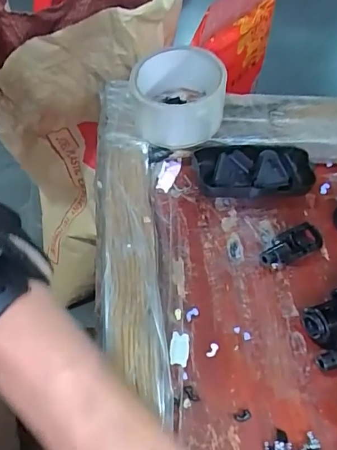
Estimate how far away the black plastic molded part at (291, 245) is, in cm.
35.6
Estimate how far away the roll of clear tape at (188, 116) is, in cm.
39.2
